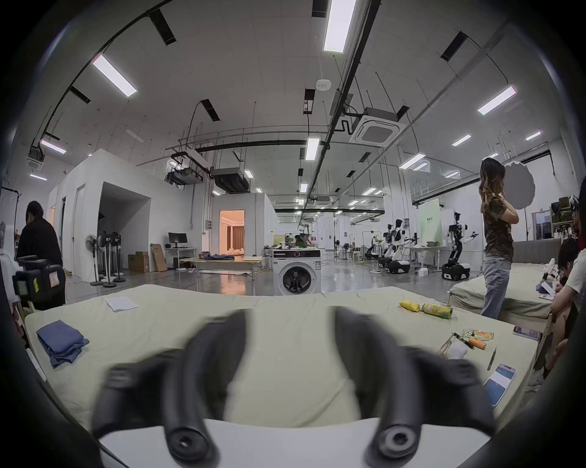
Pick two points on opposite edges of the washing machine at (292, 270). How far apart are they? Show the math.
True size ≈ 58.3 cm
Opposite edges: (273, 271), (320, 270)
Apparent size = sqrt((320 - 273)^2 + (271 - 270)^2) = 47 px
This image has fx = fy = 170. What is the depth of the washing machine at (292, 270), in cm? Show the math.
Distance = focal length * true size / apparent size = 170 * 58.3 / 47 = 210.9 cm
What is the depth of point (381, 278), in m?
4.098
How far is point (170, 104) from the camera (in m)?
3.610
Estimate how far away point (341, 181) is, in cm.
970.9
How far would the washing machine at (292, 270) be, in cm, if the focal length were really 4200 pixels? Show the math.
Distance = focal length * true size / apparent size = 4200 * 58.3 / 47 = 5209.8 cm
